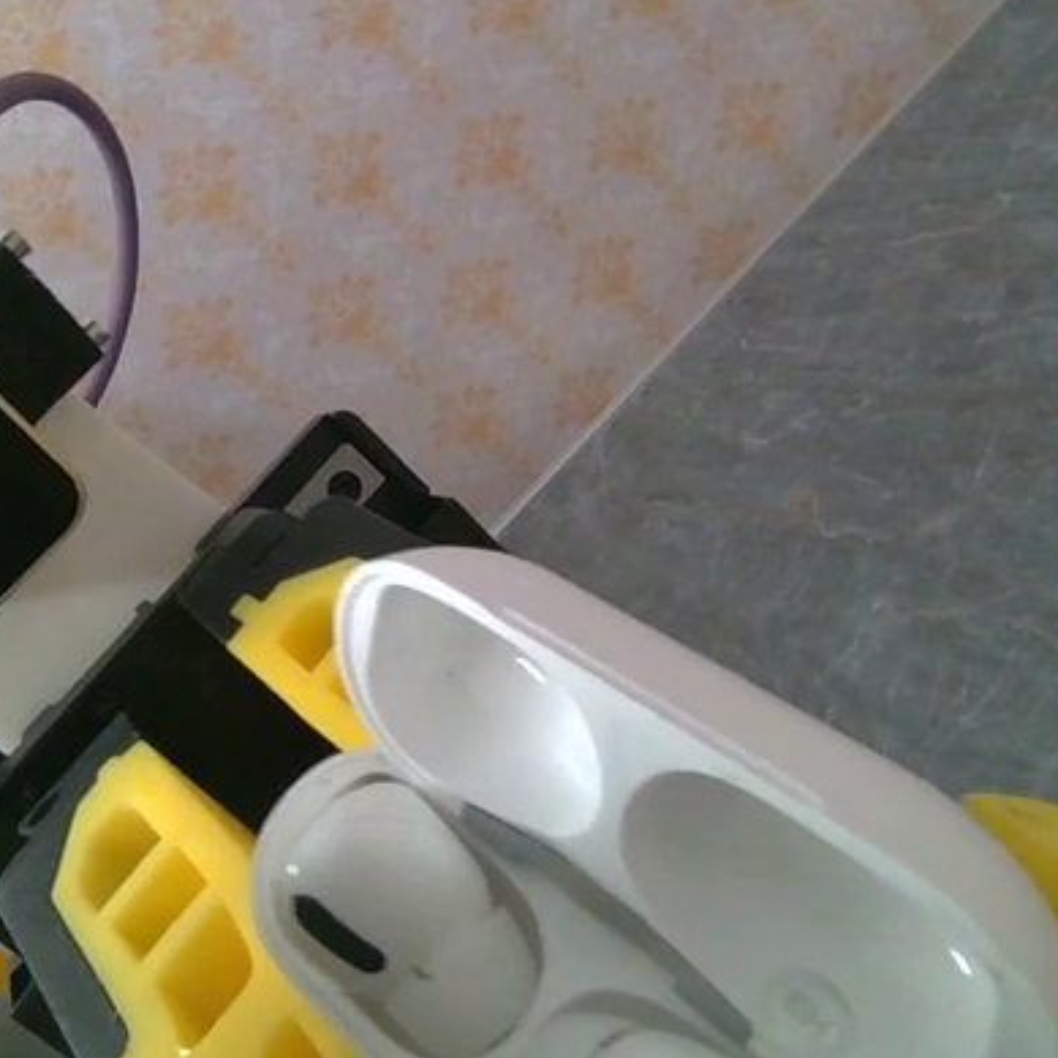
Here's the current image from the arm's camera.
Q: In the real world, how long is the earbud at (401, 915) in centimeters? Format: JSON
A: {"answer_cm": 2.1}
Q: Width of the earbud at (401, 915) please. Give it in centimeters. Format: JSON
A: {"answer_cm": 1.4}
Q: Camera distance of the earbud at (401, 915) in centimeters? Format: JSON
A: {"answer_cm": 8.1}
